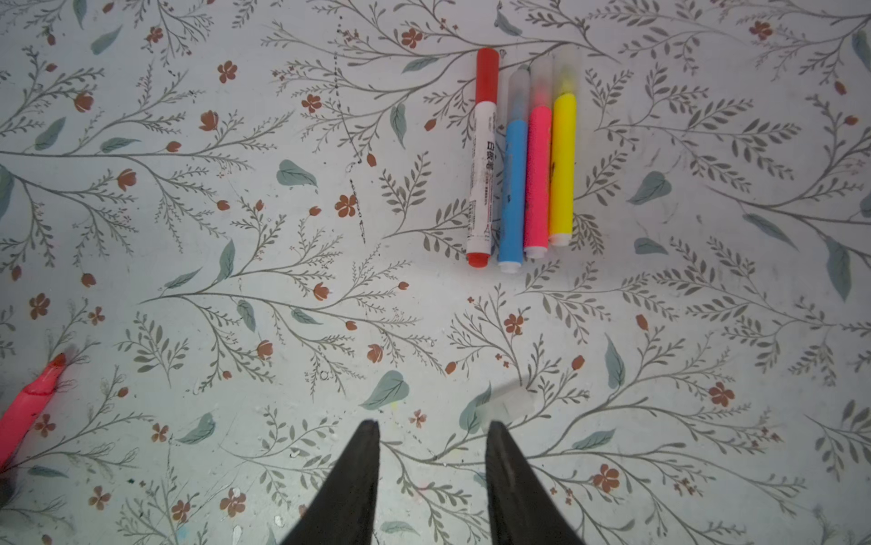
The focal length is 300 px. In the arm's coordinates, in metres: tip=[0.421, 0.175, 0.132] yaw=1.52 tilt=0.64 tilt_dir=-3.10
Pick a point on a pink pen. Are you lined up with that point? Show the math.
Pink pen: at (542, 66)
Spot straight below the gripper: (441, 374)
Error right in the picture ≈ 0.079 m
Error up in the picture ≈ 0.205 m
Picture right, in the arm's axes = (cos(yaw), sin(yaw)) = (cos(1.52), sin(1.52)) = (0.051, 0.999)
Picture up, in the arm's axes = (-sin(yaw), cos(yaw)) = (-0.999, 0.051)
Move = error right × picture right + error up × picture up = 0.079 × (0.051, 0.999) + 0.205 × (-0.999, 0.051) = (-0.201, 0.089) m
Goal = tip + move = (0.421, 0.175) + (-0.201, 0.089) = (0.220, 0.264) m
Distance to move = √((-0.201)² + 0.089²) = 0.220 m
Lined up (within 0.02 m)? 0.220 ≥ 0.02, so no
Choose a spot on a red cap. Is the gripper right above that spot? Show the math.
Red cap: at (488, 55)
Spot straight below the gripper: (441, 374)
Error right in the picture ≈ 0.038 m
Error up in the picture ≈ 0.207 m
Picture right, in the arm's axes = (cos(yaw), sin(yaw)) = (cos(1.52), sin(1.52)) = (0.051, 0.999)
Picture up, in the arm's axes = (-sin(yaw), cos(yaw)) = (-0.999, 0.051)
Move = error right × picture right + error up × picture up = 0.038 × (0.051, 0.999) + 0.207 × (-0.999, 0.051) = (-0.205, 0.049) m
Goal = tip + move = (0.421, 0.175) + (-0.205, 0.049) = (0.216, 0.224) m
Distance to move = √((-0.205)² + 0.049²) = 0.211 m
Lined up (within 0.02 m)? 0.211 ≥ 0.02, so no
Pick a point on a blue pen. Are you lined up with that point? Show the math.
Blue pen: at (518, 82)
Spot straight below the gripper: (441, 374)
Error right in the picture ≈ 0.060 m
Error up in the picture ≈ 0.195 m
Picture right, in the arm's axes = (cos(yaw), sin(yaw)) = (cos(1.52), sin(1.52)) = (0.051, 0.999)
Picture up, in the arm's axes = (-sin(yaw), cos(yaw)) = (-0.999, 0.051)
Move = error right × picture right + error up × picture up = 0.060 × (0.051, 0.999) + 0.195 × (-0.999, 0.051) = (-0.192, 0.070) m
Goal = tip + move = (0.421, 0.175) + (-0.192, 0.070) = (0.229, 0.245) m
Distance to move = √((-0.192)² + 0.070²) = 0.204 m
Lined up (within 0.02 m)? 0.204 ≥ 0.02, so no
